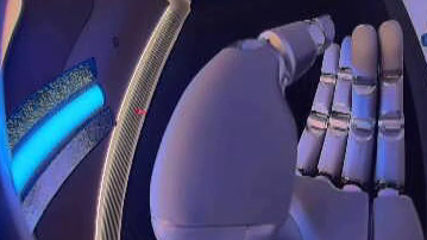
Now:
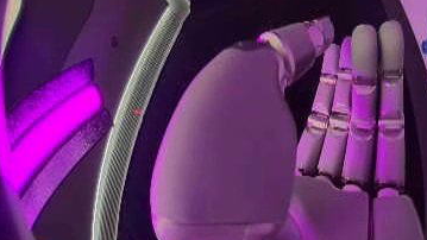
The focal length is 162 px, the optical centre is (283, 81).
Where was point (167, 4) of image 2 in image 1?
[167, 3]
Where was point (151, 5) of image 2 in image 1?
[152, 4]
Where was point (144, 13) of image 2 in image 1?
[144, 13]
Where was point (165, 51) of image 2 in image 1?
[166, 51]
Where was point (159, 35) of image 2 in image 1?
[160, 34]
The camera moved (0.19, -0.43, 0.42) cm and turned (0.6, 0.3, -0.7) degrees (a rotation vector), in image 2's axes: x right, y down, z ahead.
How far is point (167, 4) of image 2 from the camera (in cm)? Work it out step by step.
In image 1: (167, 3)
Lens distortion: too large to triangulate
Depth ≈ 155.5 cm
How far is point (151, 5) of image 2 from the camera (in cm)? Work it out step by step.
In image 1: (152, 4)
Lens distortion: too large to triangulate
Depth ≈ 141.1 cm
